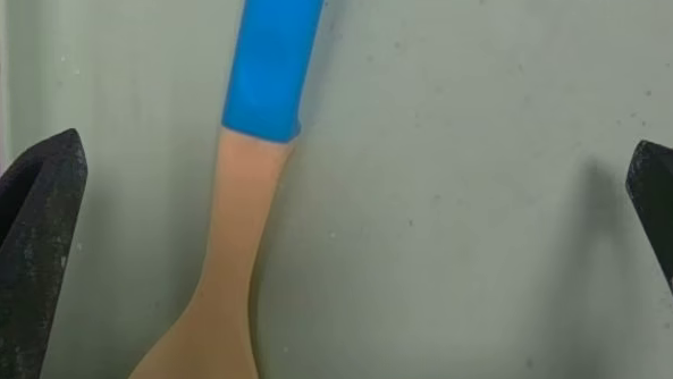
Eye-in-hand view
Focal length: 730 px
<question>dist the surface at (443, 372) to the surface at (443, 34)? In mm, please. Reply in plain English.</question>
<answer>~70 millimetres</answer>
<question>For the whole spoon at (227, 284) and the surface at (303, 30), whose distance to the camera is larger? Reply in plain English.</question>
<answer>Farther: the whole spoon at (227, 284)</answer>
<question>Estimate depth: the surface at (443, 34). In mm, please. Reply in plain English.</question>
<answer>It's about 144 millimetres away.</answer>
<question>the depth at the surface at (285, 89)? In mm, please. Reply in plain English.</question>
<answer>About 139 millimetres.</answer>
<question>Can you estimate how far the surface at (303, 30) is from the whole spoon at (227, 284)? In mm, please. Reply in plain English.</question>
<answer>My estimate is 57 millimetres.</answer>
